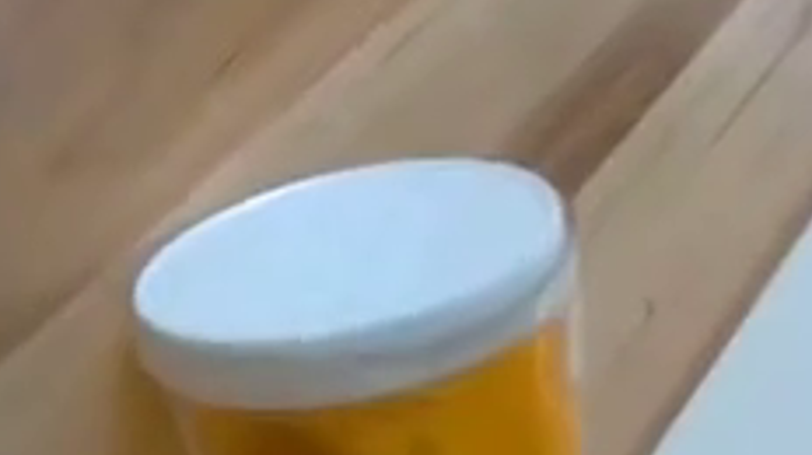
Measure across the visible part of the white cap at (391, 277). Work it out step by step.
Real span ~ 4.1 cm
Edge pixels: (142, 327), (568, 242)
Span in pixels = sqrt((568 - 142)**2 + (327 - 242)**2) = 434 px
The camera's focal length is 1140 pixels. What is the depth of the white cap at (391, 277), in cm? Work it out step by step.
Depth = focal length * real span / span in pixels = 1140 * 4.1 / 434 = 10.8 cm
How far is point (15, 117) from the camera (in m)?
0.115
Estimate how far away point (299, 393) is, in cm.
10.2
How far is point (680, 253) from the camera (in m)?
0.212
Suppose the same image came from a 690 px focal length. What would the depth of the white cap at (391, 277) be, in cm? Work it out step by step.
Depth = focal length * real span / span in pixels = 690 * 4.1 / 434 = 6.5 cm
